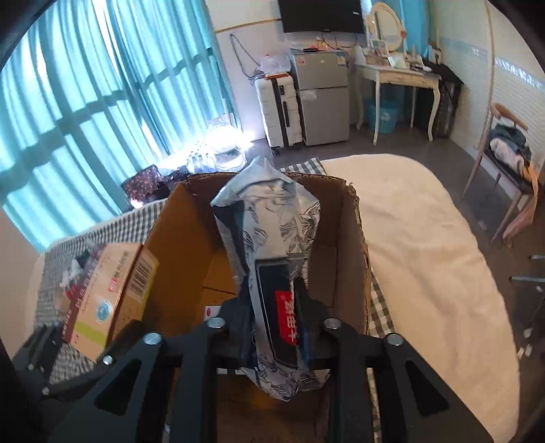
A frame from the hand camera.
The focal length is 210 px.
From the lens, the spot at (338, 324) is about 7.6 cm away.
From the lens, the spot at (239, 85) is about 150.3 cm away.
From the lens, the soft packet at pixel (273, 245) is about 8.9 cm away.
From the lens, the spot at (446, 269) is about 25.9 cm away.
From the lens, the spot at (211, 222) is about 33.5 cm away.
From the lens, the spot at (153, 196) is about 141.0 cm away.
